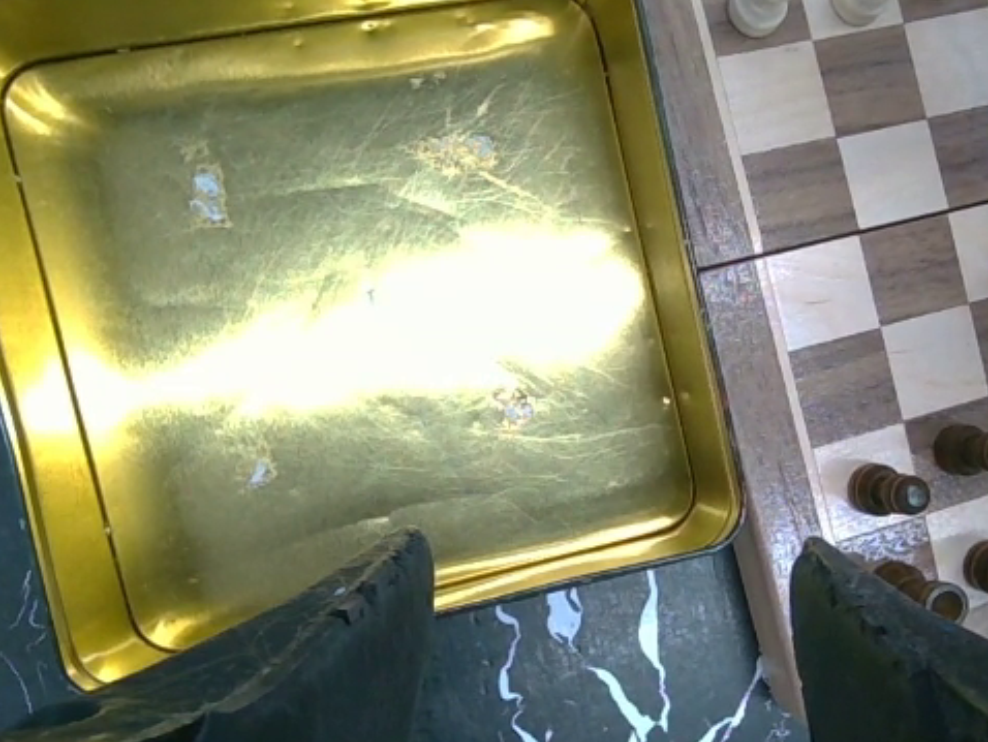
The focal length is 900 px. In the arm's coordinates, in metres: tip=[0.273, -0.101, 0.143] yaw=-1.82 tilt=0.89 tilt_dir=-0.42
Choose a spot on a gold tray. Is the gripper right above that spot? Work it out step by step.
Gold tray: pixel (300, 158)
Where the gripper would land: (528, 504)
Gap right in the picture ≈ -0.066 m
Gap up in the picture ≈ 0.101 m
Picture right, in the arm's axes = (cos(yaw), sin(yaw)) = (cos(-1.82), sin(-1.82)) = (-0.247, -0.969)
Picture up, in the arm's axes = (-sin(yaw), cos(yaw)) = (0.969, -0.247)
Move = gap right × picture right + gap up × picture up = -0.066 × (-0.247, -0.969) + 0.101 × (0.969, -0.247) = (0.114, 0.039) m
Target = tip + move = (0.273, -0.101) + (0.114, 0.039) = (0.387, -0.062) m
Length of the move = √(0.114² + 0.039²) = 0.120 m
Lined up (within 0.02 m)? 0.120 ≥ 0.02, so no
